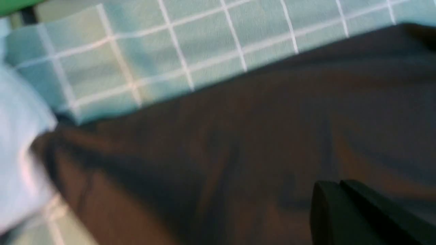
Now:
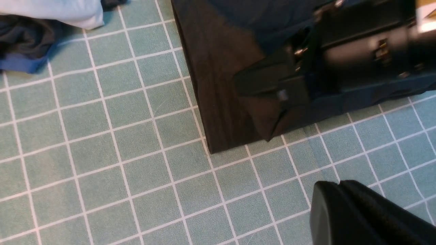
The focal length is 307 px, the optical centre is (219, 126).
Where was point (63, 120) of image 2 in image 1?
out of view
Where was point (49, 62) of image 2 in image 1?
out of view
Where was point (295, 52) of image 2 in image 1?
moved
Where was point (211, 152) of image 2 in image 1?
out of view
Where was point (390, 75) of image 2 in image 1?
moved
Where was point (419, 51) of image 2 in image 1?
moved
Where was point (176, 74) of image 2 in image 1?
out of view
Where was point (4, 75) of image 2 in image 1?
out of view
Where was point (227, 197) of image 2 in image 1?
out of view
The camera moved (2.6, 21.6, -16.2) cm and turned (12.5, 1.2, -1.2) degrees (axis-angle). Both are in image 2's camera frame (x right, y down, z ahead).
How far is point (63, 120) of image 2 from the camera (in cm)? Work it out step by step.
Same point in image 1: out of view, so can't triangulate
Depth ~ 34.3 cm
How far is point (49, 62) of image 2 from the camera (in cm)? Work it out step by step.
Same point in image 1: out of view, so can't triangulate
Depth ~ 35.7 cm
